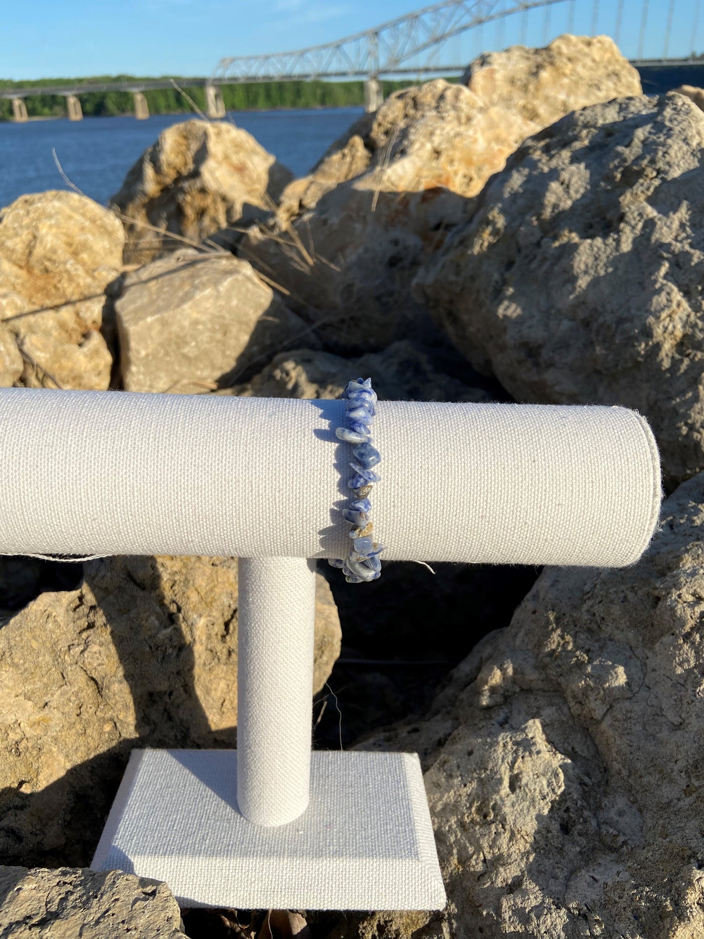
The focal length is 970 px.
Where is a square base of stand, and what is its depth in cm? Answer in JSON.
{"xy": [285, 859], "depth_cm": 35.0}
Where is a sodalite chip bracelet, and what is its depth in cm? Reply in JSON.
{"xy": [360, 484], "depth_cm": 29.1}
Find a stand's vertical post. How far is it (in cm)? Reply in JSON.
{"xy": [275, 687], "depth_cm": 34.7}
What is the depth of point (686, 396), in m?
0.432
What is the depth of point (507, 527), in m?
0.303
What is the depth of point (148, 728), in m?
0.409
